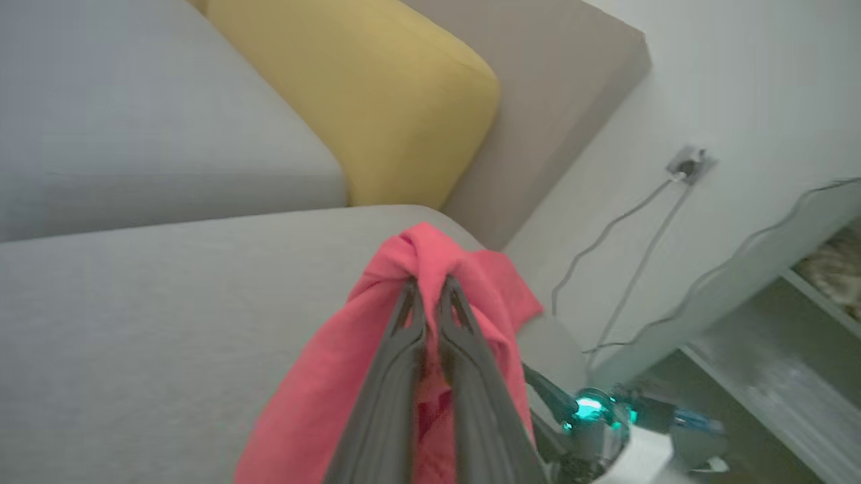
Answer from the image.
If the aim is to nudge the wall socket at (691, 162) so it ends up further from the yellow backrest at (387, 85), should the gripper contact the wall socket at (691, 162) on its right or left side from the camera's perspective?
Answer:
Left
To decrease the gap between the yellow backrest at (387, 85) and the wall socket at (691, 162) by moving only the yellow backrest at (387, 85), do I sweep it left or right in the image?
Answer:
Right
Scanning the photo from top to bottom, do you reach the yellow backrest at (387, 85) after the wall socket at (691, 162)?
Answer:
No
If you crop this photo a little at a time from the top edge, which of the yellow backrest at (387, 85) or the wall socket at (691, 162) gets cut off first?
Answer:
The yellow backrest
